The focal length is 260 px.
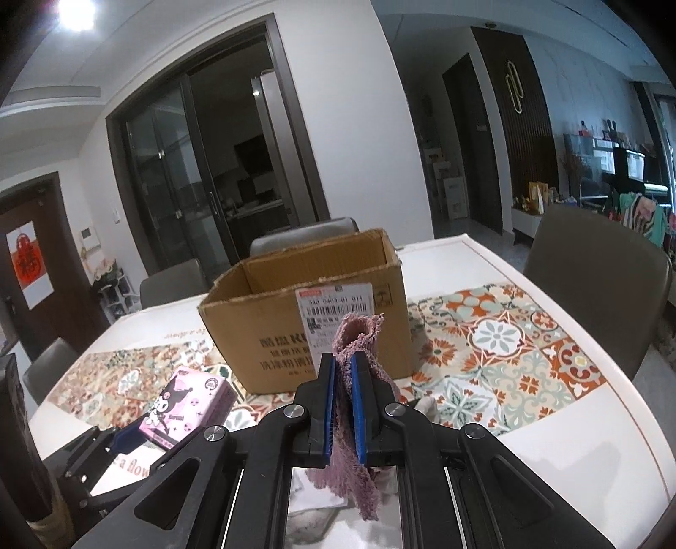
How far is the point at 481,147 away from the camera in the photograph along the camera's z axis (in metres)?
2.338

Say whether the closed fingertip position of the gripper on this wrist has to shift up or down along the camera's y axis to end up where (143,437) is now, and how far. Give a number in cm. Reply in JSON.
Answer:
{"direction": "down", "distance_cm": 6.8}

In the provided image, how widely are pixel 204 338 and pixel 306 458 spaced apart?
55.0 centimetres

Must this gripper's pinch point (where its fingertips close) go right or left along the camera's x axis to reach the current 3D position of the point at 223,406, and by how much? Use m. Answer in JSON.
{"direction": "left", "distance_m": 0.084}

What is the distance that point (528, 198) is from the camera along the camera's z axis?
72.50 inches

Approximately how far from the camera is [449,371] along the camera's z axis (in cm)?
29.0

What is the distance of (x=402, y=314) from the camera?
10.11 inches

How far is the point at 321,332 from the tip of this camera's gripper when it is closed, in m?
0.142

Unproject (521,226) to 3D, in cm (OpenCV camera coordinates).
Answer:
(165.9, -59.3, 194.0)

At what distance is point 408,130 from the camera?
48.16 inches

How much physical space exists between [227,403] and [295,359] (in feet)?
0.432

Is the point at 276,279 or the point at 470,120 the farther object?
the point at 470,120

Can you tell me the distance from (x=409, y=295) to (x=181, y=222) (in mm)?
1813

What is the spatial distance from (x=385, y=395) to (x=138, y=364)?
0.662 metres

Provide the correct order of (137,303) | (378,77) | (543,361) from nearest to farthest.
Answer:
(543,361) < (378,77) < (137,303)

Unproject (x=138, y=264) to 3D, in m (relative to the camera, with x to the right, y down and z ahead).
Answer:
(-1.670, -0.219, 1.659)

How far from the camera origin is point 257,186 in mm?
3461

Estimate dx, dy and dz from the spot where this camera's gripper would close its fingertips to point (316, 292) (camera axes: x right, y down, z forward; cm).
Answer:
(-2.5, -3.5, 11.8)

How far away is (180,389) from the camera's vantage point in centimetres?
15.2

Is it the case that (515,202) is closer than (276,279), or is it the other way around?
(276,279)

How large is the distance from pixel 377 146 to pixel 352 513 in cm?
150.4

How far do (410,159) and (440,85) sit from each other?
2664 millimetres

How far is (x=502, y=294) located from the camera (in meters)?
0.392

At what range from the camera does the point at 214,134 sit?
116.60 inches

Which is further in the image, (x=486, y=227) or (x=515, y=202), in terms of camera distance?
(x=486, y=227)

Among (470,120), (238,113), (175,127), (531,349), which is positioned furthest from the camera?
(238,113)

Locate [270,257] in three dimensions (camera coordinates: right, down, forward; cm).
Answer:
(-10.9, -5.2, 38.8)
